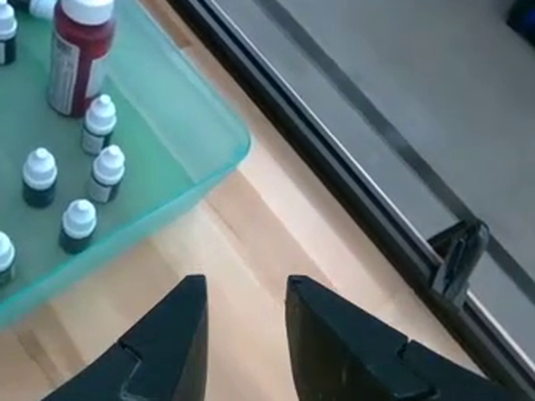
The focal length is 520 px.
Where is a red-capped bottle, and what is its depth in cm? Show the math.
Pixel: (85, 8)
Endpoints: (54, 26), (113, 32)
Span in pixels = √((113 − 54)² + (32 − 26)²) = 59 px
True span ≈ 3.2 cm
Distance from the camera = focal length × true span / span in pixels = 520 × 3.2 / 59 = 28.2 cm
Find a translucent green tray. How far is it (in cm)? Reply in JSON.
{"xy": [180, 132], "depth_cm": 34.7}
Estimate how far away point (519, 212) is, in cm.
175.7
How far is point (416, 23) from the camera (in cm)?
207.0
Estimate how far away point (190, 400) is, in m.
0.074
